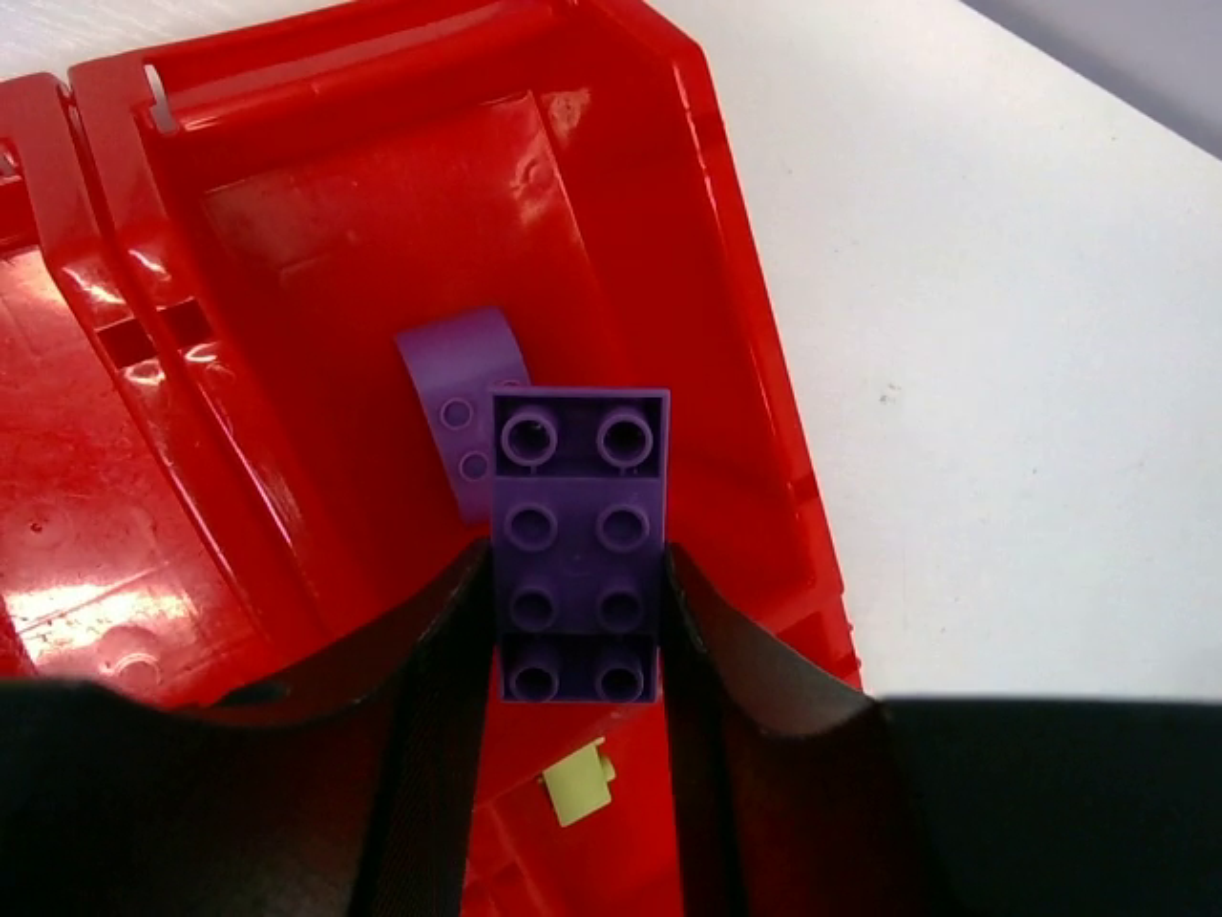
The longest side of the purple brick at (x=579, y=491) is approximately 5.6 centimeters.
Seen from the camera, the purple brick at (x=579, y=491) lies at a depth of 12.6 centimeters.
The width of the purple brick at (x=579, y=491) is 2.9 centimeters.
The camera sees the red tray at (x=249, y=205) at a depth of 19.3 centimeters.
